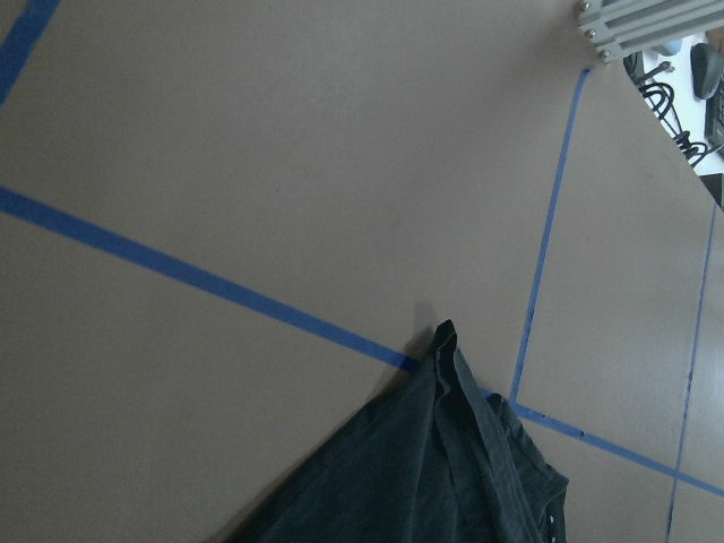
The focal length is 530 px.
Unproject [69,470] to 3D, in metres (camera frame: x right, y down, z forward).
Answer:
(-0.129, 0.086, 0.230)

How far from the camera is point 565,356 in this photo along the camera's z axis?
19.40 inches

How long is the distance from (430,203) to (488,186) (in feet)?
0.23

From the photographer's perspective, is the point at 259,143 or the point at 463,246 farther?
the point at 463,246

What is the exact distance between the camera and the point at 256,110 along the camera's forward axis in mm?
290

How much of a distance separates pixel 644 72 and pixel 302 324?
798mm

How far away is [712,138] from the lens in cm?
105.0

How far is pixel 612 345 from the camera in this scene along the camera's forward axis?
0.56m

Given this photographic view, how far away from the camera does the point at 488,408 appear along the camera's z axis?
15.98 inches

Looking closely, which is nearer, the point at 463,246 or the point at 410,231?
the point at 410,231

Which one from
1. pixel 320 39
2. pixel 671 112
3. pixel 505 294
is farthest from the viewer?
pixel 671 112

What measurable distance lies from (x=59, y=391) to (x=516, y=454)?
349 mm

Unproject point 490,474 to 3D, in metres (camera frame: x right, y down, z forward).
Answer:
(0.096, 0.149, 0.393)

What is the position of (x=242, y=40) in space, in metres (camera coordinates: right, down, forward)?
(-0.065, -0.127, 0.285)

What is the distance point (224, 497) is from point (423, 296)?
18.0cm

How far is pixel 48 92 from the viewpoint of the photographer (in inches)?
8.87

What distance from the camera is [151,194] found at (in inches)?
9.98

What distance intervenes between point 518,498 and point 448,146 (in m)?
0.29

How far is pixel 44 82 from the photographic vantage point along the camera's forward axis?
225 millimetres

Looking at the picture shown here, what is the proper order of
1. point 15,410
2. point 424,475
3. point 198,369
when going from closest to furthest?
point 15,410 → point 198,369 → point 424,475

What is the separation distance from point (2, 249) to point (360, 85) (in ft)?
0.72

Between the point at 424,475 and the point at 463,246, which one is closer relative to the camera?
the point at 424,475

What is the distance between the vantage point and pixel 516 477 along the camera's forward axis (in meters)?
0.44
